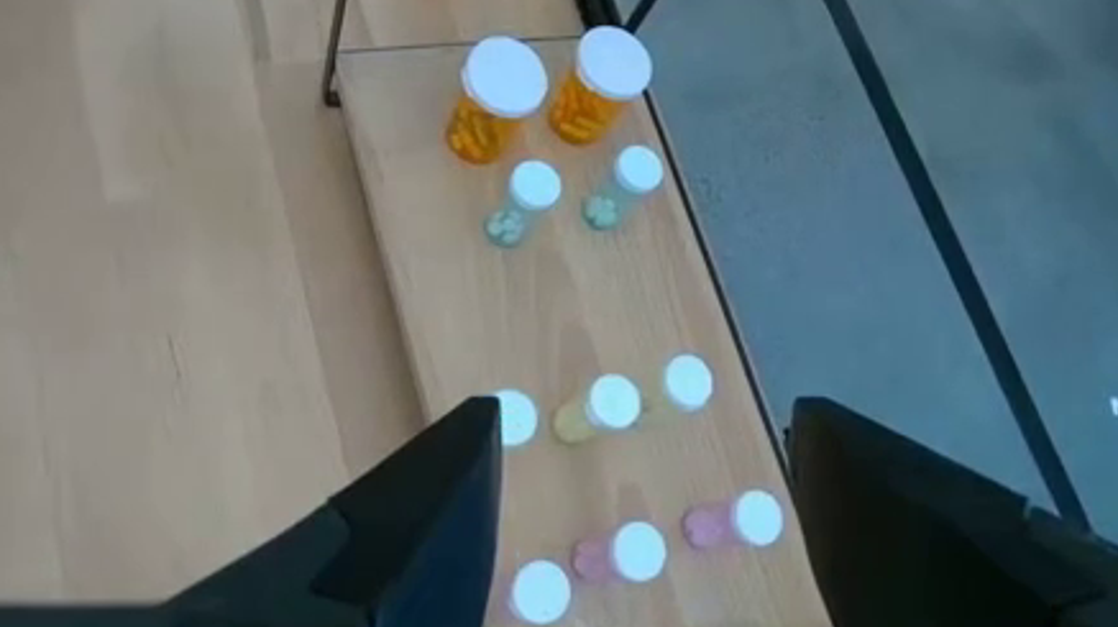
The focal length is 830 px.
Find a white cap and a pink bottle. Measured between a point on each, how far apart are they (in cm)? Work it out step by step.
White cap: at (505, 80), depth ≈ 43.7 cm
Pink bottle: at (740, 520), depth ≈ 40.3 cm
Gap in the image plane ≈ 25.2 cm
Depth gap = 43.7 − 40.3 = 3.4 cm
Total distance = √(gap in the image plane² + depth gap²) = √(25.2² + 3.4²) = 25.4 cm
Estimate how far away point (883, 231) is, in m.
1.917
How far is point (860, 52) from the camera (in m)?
2.086
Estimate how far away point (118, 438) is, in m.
0.418
